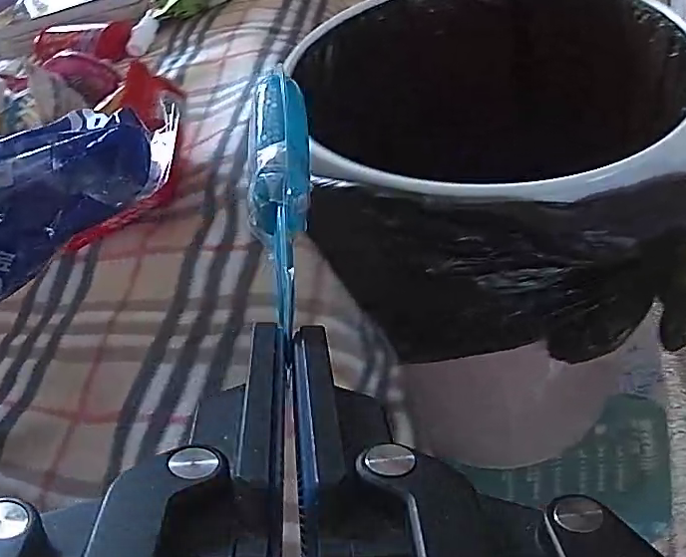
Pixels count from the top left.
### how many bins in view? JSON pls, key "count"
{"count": 1}

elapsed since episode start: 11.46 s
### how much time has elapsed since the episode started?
11.46 s

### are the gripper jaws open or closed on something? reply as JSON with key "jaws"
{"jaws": "closed"}

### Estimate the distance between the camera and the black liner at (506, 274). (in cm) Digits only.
20.1

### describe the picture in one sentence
A black gripper holds a blue item in clear wrapping beside a bin with a black liner, with plaid fabric and colorful packaging to the left.

